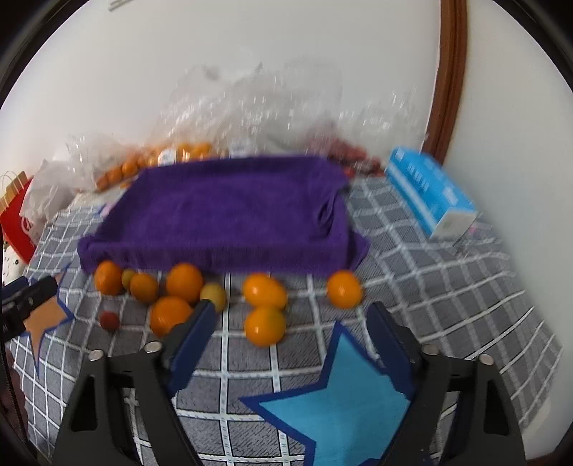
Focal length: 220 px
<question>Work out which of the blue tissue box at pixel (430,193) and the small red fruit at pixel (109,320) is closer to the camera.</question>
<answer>The small red fruit is nearer the lens.</answer>
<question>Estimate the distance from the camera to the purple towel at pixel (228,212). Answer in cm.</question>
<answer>Maybe 29.1 cm.</answer>
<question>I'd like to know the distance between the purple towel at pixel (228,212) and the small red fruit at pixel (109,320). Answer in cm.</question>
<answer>Close to 20.6 cm.</answer>
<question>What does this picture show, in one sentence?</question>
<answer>A black gripper reaches over a table with a patterned cloth, where several orange, yellowish and reddish round fruits lie in front of a folded purple cloth.</answer>
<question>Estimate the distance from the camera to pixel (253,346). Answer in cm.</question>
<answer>About 17.3 cm.</answer>
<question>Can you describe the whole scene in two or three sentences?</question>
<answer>A table covered with a grey and white patterned cloth with blue star shapes holds a scattering of round, mostly orange fruits and a folded purple cloth. Behind the purple cloth are clear plastic bags, some with fruit inside, and a blue and white box sits to the right. Dark gripper fingers reach in from the bottom of the view, and a pale wall with a brown vertical strip is in the background.</answer>
